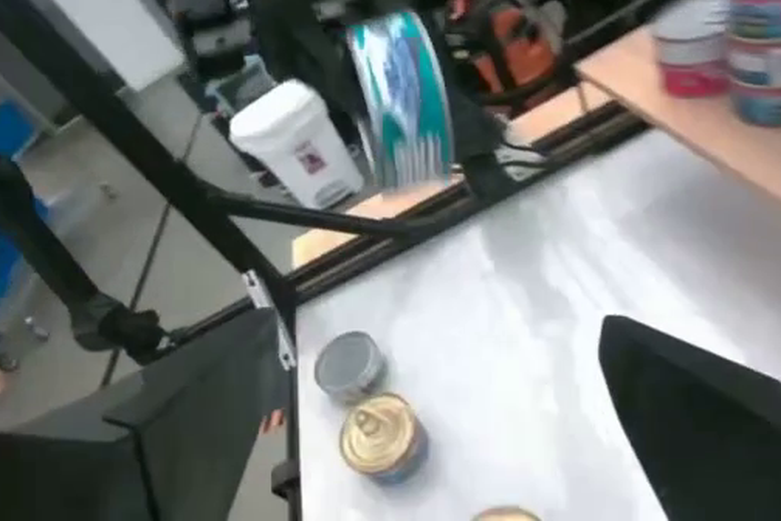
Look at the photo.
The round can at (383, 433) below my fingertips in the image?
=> yes
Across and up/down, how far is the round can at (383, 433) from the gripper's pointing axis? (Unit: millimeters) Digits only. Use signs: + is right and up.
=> -25, -305
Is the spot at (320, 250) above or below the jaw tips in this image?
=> above
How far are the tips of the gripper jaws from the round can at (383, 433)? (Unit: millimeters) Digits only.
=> 440
